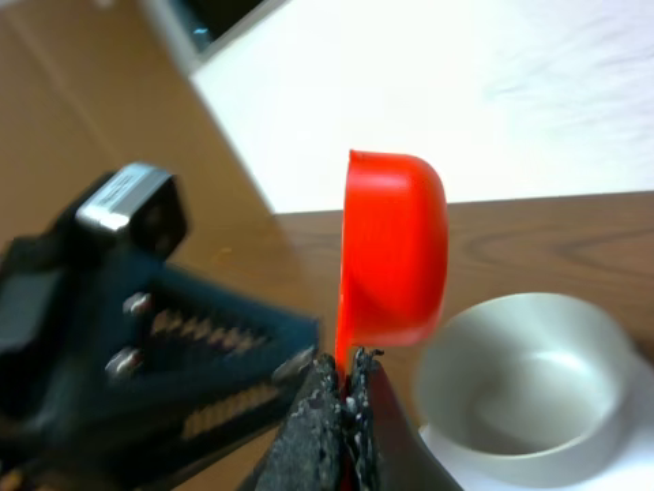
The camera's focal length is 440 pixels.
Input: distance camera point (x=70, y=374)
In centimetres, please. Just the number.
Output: 12.7
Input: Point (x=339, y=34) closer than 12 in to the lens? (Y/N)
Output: N
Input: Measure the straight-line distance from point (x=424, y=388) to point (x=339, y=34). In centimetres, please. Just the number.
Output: 50.6
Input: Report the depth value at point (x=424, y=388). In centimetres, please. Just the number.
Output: 27.1
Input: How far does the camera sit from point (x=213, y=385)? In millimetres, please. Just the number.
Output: 136
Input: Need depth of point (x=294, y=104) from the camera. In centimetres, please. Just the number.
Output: 76.2
